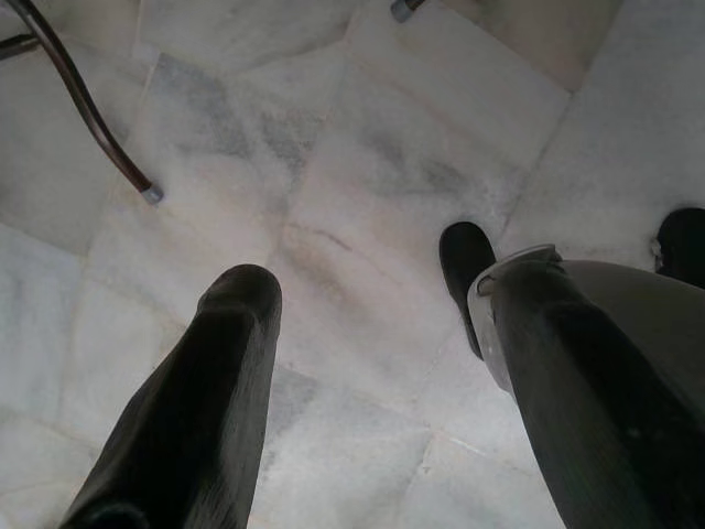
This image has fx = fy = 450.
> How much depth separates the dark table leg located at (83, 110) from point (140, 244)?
10.6 cm
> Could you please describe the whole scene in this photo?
The camera looks down at a pale marble floor with grey and brownish veining, with two dark gripper fingers reaching in from the bottom. A curved dark metal leg with a grey tip stands at the upper left, and another grey tip shows at the top edge. On the right, a smooth greyish-white object with dark rounded shapes beside it is partly hidden behind a finger.
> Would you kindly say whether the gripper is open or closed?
The gripper is open.
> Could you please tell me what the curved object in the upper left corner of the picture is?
A dark metal furniture leg
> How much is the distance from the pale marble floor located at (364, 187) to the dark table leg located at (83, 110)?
37.5 cm
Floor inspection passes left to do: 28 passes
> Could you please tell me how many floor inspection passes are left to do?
There are 28 passes left to do.
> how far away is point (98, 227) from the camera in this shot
67.1 cm
